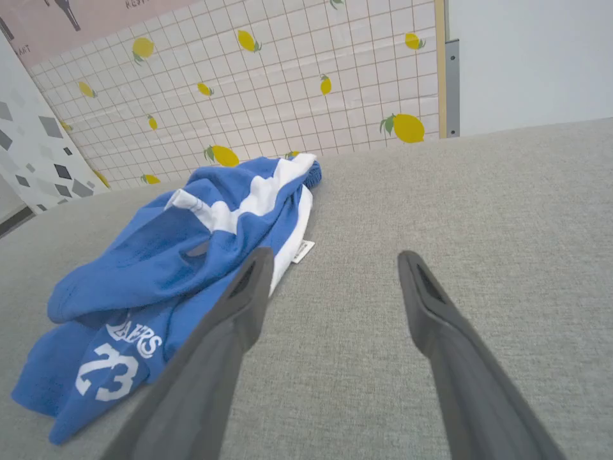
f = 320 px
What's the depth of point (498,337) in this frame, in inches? Approx. 6.4 inches
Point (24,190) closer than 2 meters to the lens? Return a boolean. True
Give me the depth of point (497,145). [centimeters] Approx. 33.7 centimeters
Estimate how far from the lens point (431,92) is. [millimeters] Approx. 778 millimeters
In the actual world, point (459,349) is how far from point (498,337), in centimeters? Approx. 12.1 centimeters
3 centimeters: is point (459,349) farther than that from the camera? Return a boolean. True
